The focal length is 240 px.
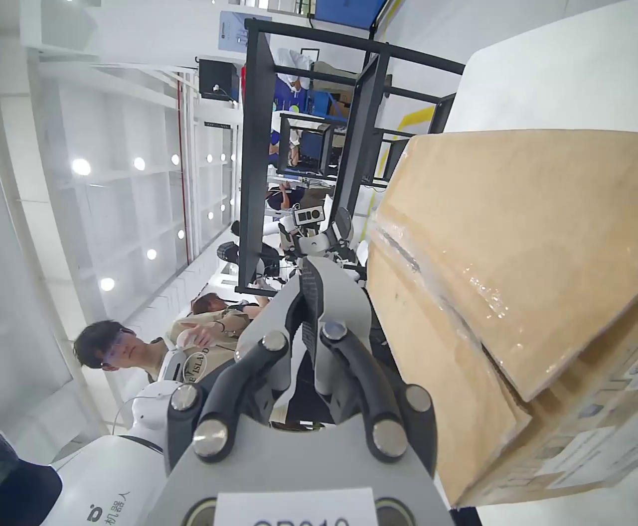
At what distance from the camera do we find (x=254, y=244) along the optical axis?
0.86m

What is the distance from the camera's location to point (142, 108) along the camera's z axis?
3805 mm

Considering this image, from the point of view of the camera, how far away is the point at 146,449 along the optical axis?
1.314 feet

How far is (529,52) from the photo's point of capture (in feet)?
1.00

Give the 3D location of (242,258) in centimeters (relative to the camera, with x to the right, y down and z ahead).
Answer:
(-22.7, -2.3, 78.3)

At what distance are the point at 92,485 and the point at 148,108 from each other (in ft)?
17.65

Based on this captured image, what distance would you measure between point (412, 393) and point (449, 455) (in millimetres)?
158

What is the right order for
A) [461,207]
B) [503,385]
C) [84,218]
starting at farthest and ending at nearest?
[84,218] > [461,207] > [503,385]

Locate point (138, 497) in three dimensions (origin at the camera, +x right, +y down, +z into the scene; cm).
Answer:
(-25.5, 33.8, 33.0)

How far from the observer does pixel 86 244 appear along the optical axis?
3236 mm

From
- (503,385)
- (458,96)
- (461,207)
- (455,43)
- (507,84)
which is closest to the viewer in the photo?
(503,385)

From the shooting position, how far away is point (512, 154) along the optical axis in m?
0.15

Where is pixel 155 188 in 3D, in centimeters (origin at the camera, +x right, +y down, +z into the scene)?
(-295.6, -148.4, 441.5)

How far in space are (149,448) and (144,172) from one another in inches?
194.46

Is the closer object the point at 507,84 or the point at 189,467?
the point at 189,467

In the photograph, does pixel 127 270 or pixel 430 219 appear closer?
pixel 430 219

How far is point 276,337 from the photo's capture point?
0.08 metres

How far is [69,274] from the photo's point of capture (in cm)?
287.5

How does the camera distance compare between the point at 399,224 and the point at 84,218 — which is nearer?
the point at 399,224

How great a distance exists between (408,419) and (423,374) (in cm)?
17.8

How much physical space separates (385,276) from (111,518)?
49.5 cm

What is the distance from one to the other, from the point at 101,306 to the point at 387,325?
184.95 inches

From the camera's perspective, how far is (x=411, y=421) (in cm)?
6.4
